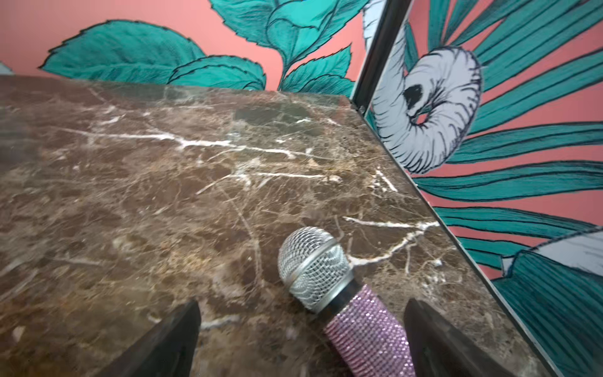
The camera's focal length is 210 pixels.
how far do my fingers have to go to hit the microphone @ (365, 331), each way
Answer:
3.9 cm to the right / 3.8 cm down / 1.7 cm forward.
